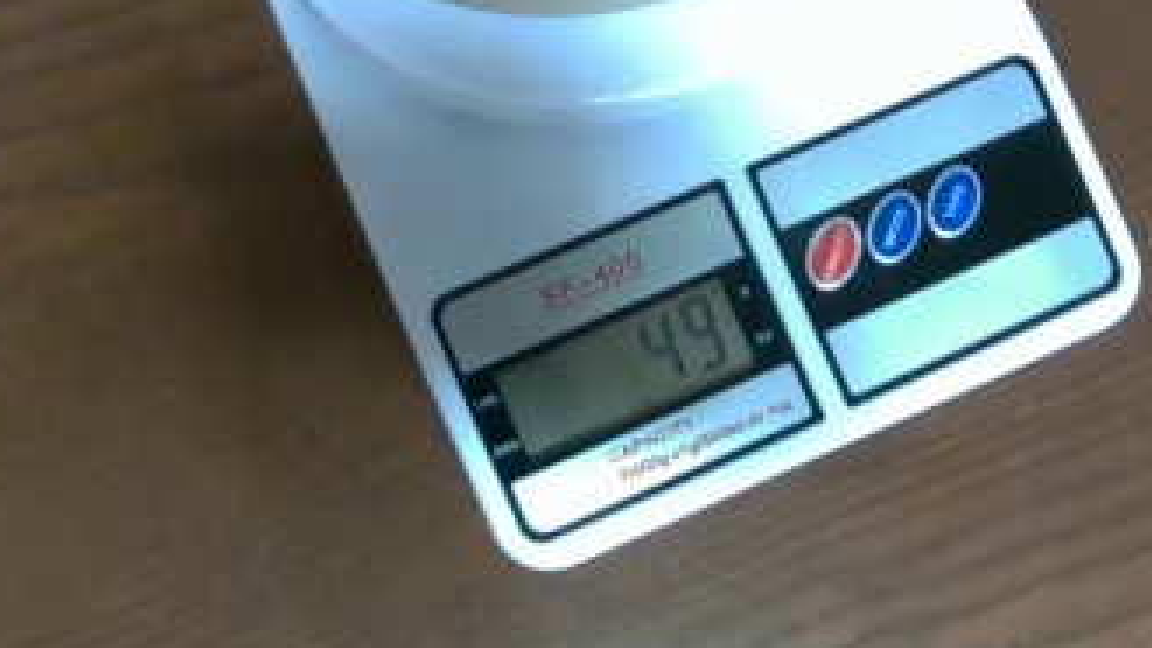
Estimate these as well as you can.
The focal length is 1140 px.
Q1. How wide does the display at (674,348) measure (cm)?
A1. 1.9 cm or so.

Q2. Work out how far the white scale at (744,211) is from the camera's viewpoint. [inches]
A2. It's about 9.6 in away.

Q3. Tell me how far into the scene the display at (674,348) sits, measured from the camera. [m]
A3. Somewhere near 0.241 m.

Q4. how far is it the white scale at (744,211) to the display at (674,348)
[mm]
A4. Estimated: 33 mm.

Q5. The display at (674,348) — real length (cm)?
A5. I'd say 5.1 cm.

